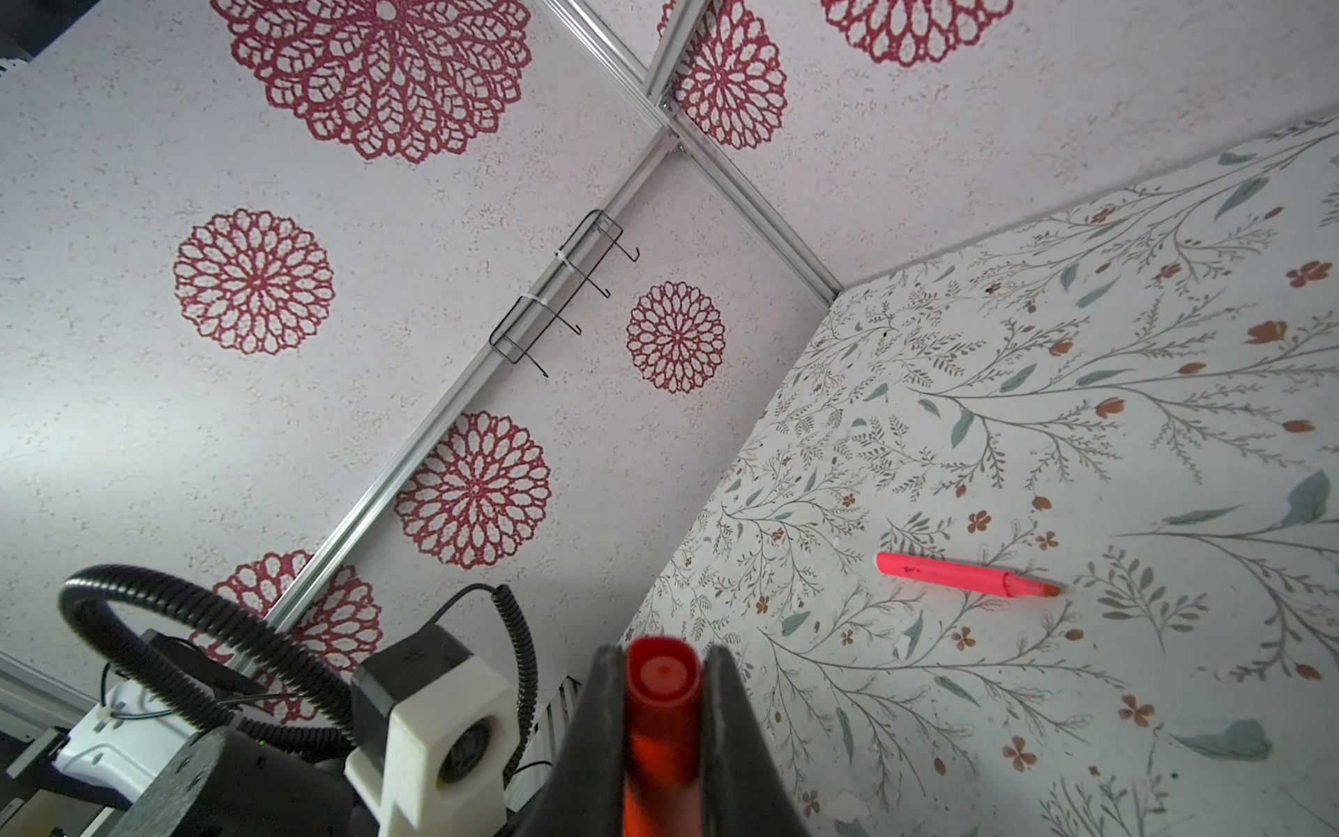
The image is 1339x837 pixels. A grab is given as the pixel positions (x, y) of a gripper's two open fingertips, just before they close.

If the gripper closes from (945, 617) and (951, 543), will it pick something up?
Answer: Yes

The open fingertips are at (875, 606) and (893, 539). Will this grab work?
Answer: No

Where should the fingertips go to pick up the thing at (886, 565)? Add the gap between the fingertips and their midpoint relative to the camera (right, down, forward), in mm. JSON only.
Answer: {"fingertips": [[948, 606], [964, 556]], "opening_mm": 35, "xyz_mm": [195, 109, 313]}

